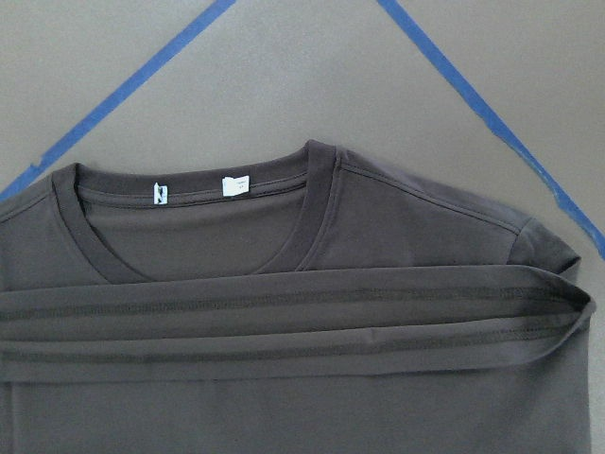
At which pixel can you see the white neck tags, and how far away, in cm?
[236, 185], 30.6 cm

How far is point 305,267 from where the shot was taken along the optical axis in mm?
302

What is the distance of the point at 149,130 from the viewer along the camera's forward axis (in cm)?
31.2

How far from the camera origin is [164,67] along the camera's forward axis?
0.31 metres

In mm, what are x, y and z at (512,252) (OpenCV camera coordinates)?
(140, 18, 292)

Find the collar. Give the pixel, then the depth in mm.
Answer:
[312, 209], 302 mm

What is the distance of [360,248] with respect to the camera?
11.79 inches

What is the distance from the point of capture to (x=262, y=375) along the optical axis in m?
0.30

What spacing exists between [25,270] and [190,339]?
13.1 centimetres

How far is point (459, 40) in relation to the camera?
11.69 inches

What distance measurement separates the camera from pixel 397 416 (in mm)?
294

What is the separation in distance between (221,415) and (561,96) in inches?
12.43

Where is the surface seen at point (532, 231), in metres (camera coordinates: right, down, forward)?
(0.153, 0.004, 0.291)

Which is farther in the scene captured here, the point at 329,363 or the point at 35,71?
the point at 35,71

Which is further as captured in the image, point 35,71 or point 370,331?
point 35,71

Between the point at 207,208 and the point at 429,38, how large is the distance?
193 millimetres

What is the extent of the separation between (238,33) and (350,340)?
22.8cm

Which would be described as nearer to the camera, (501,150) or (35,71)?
(501,150)

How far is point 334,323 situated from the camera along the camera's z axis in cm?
29.9
